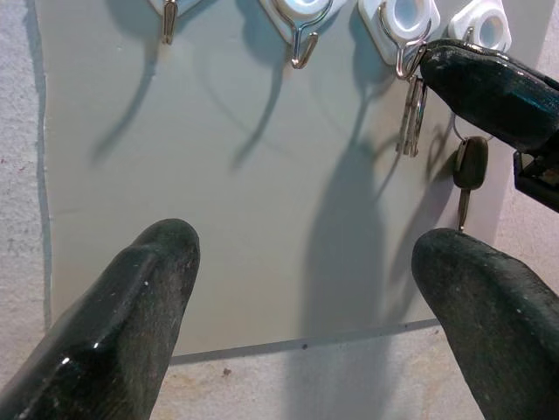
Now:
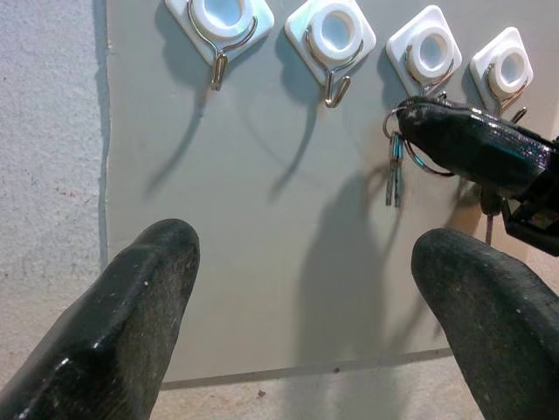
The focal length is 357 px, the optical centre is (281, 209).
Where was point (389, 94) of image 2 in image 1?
[361, 55]
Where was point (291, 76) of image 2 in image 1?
[254, 32]
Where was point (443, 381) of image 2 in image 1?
[411, 353]
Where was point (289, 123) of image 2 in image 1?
[252, 85]
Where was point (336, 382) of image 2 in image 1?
[305, 358]
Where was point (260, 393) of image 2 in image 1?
[226, 371]
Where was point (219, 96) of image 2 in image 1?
[172, 52]
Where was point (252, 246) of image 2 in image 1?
[214, 219]
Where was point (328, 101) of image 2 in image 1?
[295, 62]
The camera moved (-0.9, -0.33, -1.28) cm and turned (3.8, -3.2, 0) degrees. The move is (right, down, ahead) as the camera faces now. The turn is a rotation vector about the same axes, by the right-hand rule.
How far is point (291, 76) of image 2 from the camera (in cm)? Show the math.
Same point in image 1: (254, 32)
Lens distortion: small
Corrected for the turn = (254, 32) rotated by (-3.8, 3.2, 0) degrees = (274, 61)
Disparity in x = 274 - 291 = -17 px
Pixels from centre = 274 - 281 = -7 px
Depth = (focal length * move right - pixels from centre * move ahead) / disparity = (357 * (-0.9) - (-7) * (-1.28)) / (-17) = (-321.3 - 8.96) / (-17) = -330.26 / (-17) = 19.4 cm
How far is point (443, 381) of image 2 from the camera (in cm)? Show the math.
Same point in image 1: (411, 353)
Lens distortion: small
Corrected for the turn = (411, 353) rotated by (-3.8, 3.2, 0) degrees = (438, 385)
Disparity in x = 438 - 443 = -5 px, too small to triangulate
Depth: about 28.1 cm
